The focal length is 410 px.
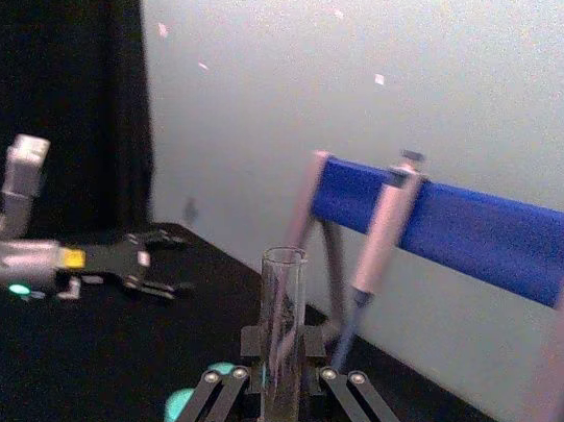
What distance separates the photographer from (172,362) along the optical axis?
1.672 feet

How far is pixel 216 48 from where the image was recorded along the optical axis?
2.573 ft

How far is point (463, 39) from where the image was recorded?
444mm

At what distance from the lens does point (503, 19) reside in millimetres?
412

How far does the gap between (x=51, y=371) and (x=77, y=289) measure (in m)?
0.121

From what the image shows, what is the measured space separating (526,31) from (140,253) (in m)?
0.467

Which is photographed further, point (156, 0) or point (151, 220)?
point (151, 220)

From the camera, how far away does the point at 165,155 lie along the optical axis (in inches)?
39.87

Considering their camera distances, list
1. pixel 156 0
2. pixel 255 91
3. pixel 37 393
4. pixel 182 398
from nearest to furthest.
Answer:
pixel 182 398
pixel 37 393
pixel 255 91
pixel 156 0

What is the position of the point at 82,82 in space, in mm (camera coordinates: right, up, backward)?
(-481, 310, -963)

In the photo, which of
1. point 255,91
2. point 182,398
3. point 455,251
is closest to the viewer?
point 182,398

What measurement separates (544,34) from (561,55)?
25 mm

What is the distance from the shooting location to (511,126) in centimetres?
42.3

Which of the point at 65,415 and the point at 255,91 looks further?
the point at 255,91

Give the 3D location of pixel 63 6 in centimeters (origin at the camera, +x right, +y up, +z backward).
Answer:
(-49.4, 46.2, -89.4)

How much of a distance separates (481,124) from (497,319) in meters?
0.214

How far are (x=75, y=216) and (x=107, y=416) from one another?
743 millimetres

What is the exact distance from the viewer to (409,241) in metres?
0.386

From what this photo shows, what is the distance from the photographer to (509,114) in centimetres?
42.2

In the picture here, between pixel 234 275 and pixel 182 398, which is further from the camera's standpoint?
pixel 234 275

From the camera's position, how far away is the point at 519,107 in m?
0.415

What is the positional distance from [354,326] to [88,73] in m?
0.900

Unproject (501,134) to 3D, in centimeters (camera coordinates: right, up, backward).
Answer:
(22.6, 7.9, -43.1)
